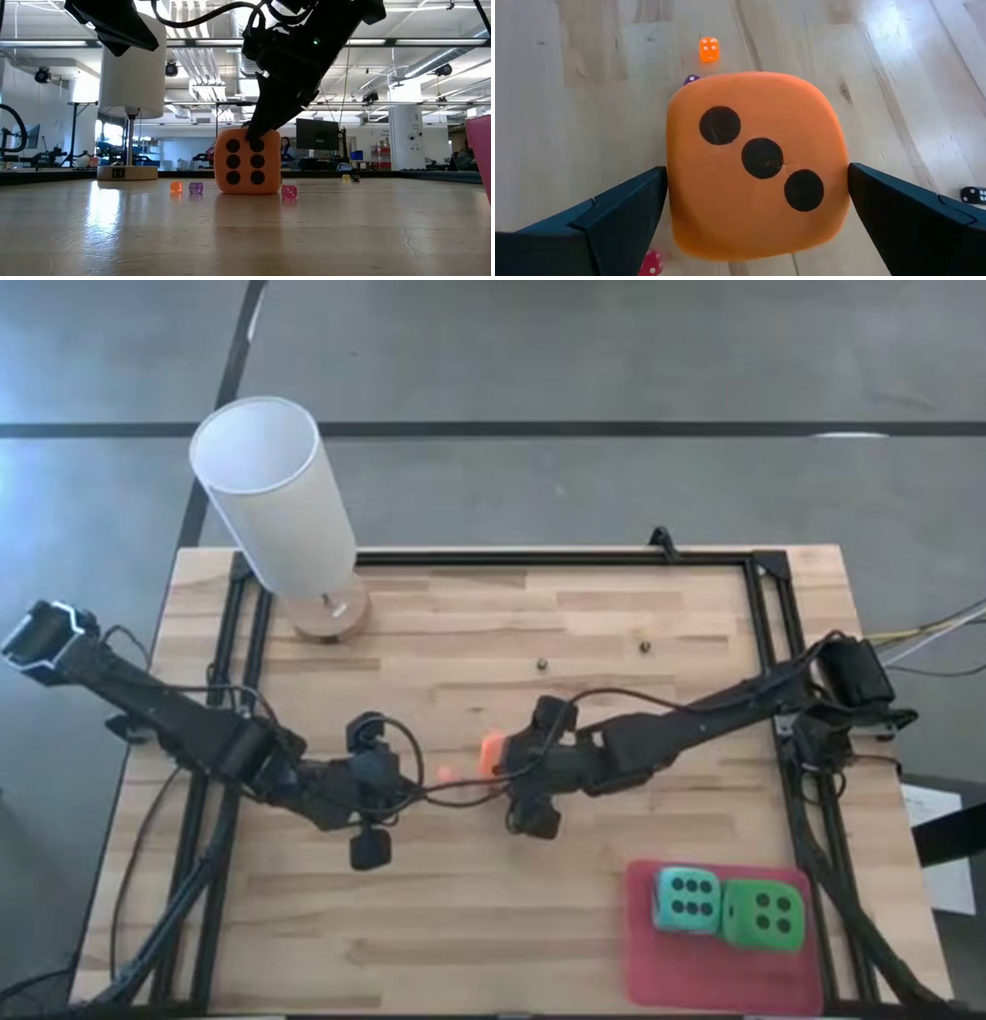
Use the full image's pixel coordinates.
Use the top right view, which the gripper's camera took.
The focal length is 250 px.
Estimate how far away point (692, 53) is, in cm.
19.9
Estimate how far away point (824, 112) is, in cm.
10.8
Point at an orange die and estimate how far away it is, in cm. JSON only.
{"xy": [757, 161], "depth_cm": 10.1}
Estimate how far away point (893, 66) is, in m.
0.230
